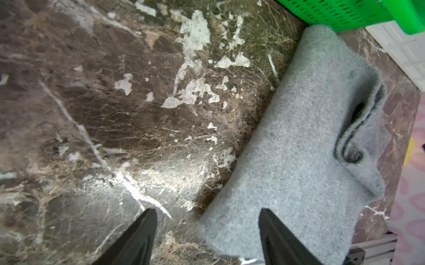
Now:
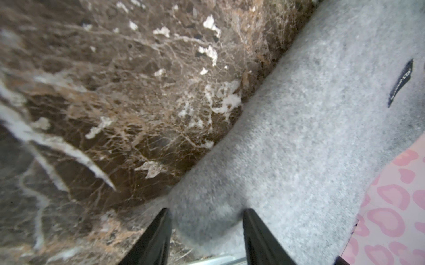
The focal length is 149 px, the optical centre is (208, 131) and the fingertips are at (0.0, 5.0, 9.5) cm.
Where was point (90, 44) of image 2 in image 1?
[160, 154]
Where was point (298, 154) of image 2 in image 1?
[271, 188]
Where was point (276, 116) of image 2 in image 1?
[252, 169]
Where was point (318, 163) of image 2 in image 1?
[292, 190]
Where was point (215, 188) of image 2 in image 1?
[223, 214]
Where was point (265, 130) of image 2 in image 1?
[246, 178]
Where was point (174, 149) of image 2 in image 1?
[200, 192]
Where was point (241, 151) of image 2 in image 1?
[234, 192]
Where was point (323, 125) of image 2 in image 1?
[286, 168]
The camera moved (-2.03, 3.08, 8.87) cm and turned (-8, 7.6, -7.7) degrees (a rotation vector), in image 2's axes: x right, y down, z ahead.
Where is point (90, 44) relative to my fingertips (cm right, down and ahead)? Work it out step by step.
In image 1: (160, 154)
Lens distortion: small, but non-square pixels can throw off triangulation
Depth ≈ 7.2 cm
Right of the camera ≈ -5.7 cm
Down from the camera ≈ -3.9 cm
Offset = (right, down, depth) - fingertips = (-5.7, -3.9, 7.2) - (0.0, 5.0, 9.5) = (-5.7, -8.9, -2.3) cm
Between the fingers? no
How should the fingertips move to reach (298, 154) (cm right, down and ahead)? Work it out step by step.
In image 1: (271, 188)
Lens distortion: small
Without the rotation = (271, 188) rotated by (8, -7.6, 7.7) degrees = (241, 169)
Shift in x = 241 - 298 = -57 px
Pixels from centre = 241 - 208 = 33 px
Depth = (focal length · move right - pixels from centre · move ahead) / shift = (149 · (-2.03) - 33 · 8.87) / (-57) = (-302.47 - 292.71) / (-57) = -595.18 / (-57) = 10.4 cm
Right of the camera = (x - centre x) · depth / focal length = (298 - 208) · 10.4 / 149 = 6.3 cm
Down from the camera = (y - centre y) · depth / focal length = (154 - 131) · 10.4 / 149 = 1.6 cm
Offset = (right, down, depth) - fingertips = (6.3, 1.6, 10.4) - (0.0, 5.0, 9.5) = (6.3, -3.4, 0.9) cm
Between the fingers? no
